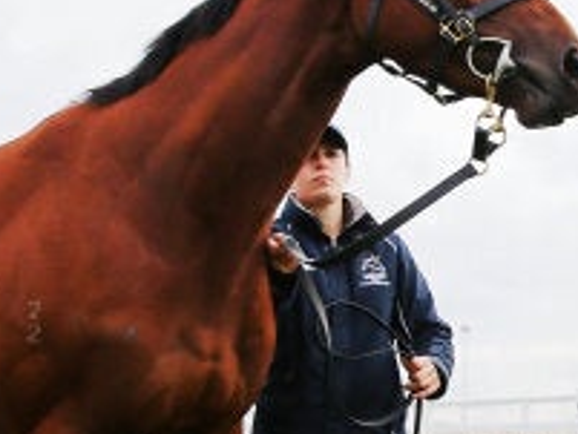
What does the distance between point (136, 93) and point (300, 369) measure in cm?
104

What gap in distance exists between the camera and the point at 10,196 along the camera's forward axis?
4.34m

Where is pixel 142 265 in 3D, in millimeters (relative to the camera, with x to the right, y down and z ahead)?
(-382, 127, 3976)

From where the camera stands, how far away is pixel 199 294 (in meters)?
4.00

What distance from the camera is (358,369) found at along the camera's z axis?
15.6 feet

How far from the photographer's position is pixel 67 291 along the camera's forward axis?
3.96 m

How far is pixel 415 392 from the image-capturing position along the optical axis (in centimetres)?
479

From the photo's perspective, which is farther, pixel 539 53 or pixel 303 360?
pixel 303 360

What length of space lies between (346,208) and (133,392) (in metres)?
1.48

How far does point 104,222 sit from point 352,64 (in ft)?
2.63

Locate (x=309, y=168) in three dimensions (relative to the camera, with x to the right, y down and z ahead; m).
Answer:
(0.07, -0.17, 5.06)

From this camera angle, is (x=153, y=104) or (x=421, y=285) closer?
(x=153, y=104)

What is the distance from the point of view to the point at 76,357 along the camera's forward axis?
12.8ft

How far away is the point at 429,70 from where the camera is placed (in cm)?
398

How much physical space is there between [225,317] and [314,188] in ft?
3.60

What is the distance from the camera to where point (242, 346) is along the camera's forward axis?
162 inches

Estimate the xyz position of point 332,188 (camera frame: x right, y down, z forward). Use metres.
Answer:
(0.15, -0.10, 5.06)

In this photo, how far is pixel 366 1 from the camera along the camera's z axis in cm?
403

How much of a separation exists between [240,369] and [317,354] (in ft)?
2.23

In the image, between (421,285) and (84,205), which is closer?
(84,205)

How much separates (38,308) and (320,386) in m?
1.06
